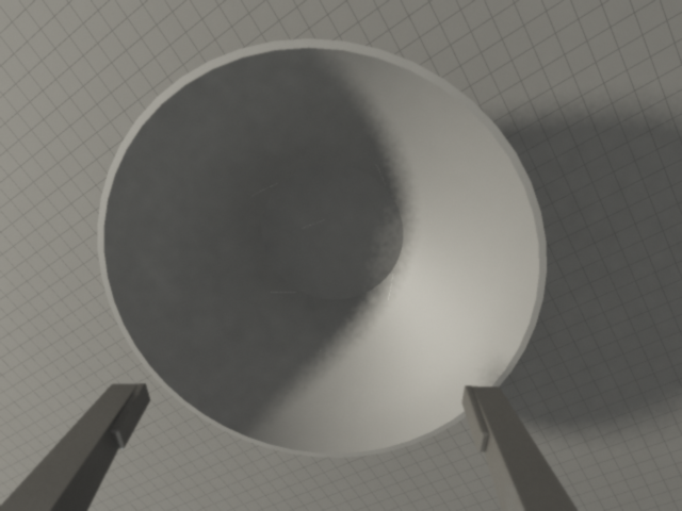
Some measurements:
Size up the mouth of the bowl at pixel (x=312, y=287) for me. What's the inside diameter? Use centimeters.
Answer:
About 14.6 centimeters
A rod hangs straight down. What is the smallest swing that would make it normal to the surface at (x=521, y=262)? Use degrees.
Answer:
About 66 degrees
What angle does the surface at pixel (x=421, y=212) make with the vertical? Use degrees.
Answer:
About 42 degrees
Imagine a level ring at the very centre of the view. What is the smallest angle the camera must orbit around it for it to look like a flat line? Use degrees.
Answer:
About 68 degrees
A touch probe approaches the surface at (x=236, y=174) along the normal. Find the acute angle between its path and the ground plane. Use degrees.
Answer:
About 41 degrees
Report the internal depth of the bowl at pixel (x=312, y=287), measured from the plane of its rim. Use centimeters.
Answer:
About 5.6 centimeters
